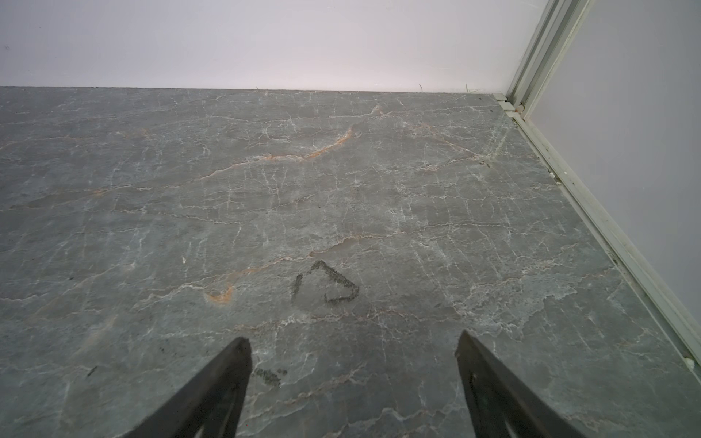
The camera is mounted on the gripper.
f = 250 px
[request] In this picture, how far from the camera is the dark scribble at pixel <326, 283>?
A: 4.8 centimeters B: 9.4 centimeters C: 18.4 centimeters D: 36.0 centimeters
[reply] C: 18.4 centimeters
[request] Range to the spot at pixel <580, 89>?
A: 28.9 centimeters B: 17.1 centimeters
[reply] A: 28.9 centimeters
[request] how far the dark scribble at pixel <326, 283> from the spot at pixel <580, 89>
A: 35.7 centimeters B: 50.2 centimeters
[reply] A: 35.7 centimeters
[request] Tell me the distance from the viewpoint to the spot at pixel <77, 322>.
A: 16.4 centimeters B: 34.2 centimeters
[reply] A: 16.4 centimeters
